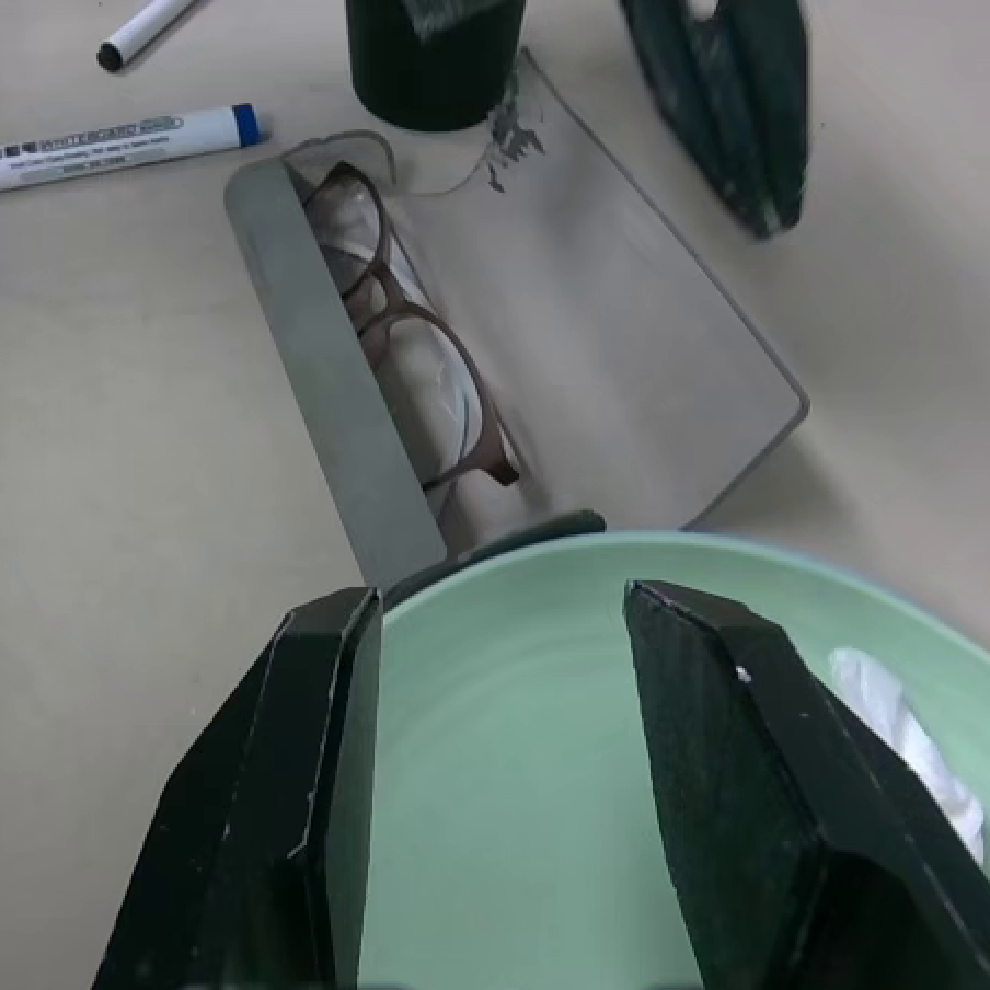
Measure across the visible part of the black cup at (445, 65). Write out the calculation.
Actual size ≈ 5.0 cm
Endpoints: (351, 65), (511, 65)
Apparent size = 511 − 351 = 160 px
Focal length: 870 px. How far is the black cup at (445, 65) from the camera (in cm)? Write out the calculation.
Depth = focal length × actual size ÷ apparent size = 870 × 5.0 ÷ 160 = 27.2 cm
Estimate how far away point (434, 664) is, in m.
0.171
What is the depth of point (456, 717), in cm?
17.3
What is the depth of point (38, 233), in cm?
24.9
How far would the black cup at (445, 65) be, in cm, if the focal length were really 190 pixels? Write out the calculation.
Depth = focal length × actual size ÷ apparent size = 190 × 5.0 ÷ 160 = 5.9 cm
